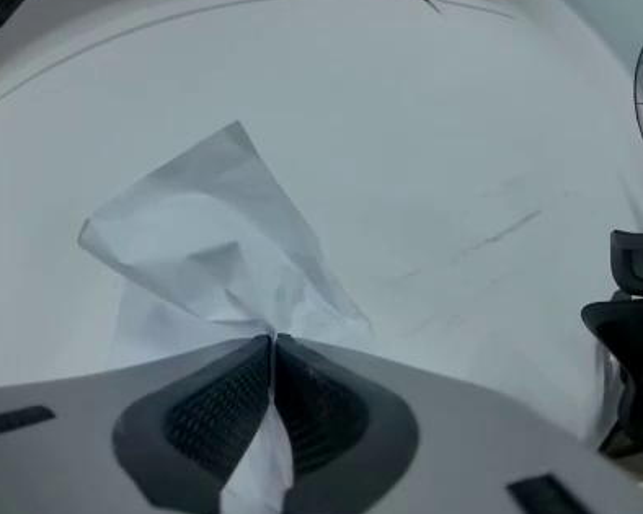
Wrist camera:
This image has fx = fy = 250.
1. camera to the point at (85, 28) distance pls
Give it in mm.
451 mm from the camera.
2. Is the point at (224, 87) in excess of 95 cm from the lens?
nope
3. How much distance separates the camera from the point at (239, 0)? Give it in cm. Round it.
Approximately 58 cm.
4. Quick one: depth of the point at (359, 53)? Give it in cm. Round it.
Looks like 62 cm.
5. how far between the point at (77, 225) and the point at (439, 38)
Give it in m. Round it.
Looks like 1.36 m.
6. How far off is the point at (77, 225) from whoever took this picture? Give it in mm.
Around 400 mm.
